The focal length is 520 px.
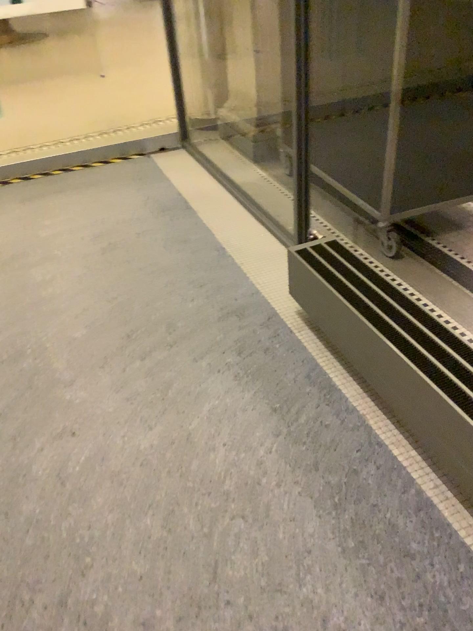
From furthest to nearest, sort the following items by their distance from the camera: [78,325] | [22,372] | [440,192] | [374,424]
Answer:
1. [440,192]
2. [78,325]
3. [22,372]
4. [374,424]

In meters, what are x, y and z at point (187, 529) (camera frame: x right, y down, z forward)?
(-0.13, 0.58, 1.36)

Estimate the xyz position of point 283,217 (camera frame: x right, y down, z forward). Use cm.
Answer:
(26, -49, 278)

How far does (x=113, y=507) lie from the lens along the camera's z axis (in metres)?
1.44

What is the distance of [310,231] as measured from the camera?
2.55 meters

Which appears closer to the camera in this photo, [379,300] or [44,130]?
[379,300]

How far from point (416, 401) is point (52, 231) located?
2.29 metres

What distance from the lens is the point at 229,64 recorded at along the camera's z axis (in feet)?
11.7

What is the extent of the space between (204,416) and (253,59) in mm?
2603

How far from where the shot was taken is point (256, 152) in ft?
11.8

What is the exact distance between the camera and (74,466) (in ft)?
5.15

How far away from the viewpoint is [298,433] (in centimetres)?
159

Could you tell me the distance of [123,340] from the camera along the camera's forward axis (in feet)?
6.75

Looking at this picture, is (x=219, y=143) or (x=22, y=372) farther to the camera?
(x=219, y=143)

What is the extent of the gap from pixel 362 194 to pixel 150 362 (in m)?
1.33

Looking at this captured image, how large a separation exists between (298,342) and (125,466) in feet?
2.51

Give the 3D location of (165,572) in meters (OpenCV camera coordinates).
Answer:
(-0.17, 0.64, 1.28)

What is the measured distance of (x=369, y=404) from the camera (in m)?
1.66

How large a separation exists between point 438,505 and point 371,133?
157 centimetres

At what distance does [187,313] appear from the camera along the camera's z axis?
2.17 metres

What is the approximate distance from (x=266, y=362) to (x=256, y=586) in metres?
0.80

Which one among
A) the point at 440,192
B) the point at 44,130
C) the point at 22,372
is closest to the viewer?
the point at 22,372

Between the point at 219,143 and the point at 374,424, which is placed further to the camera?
the point at 219,143
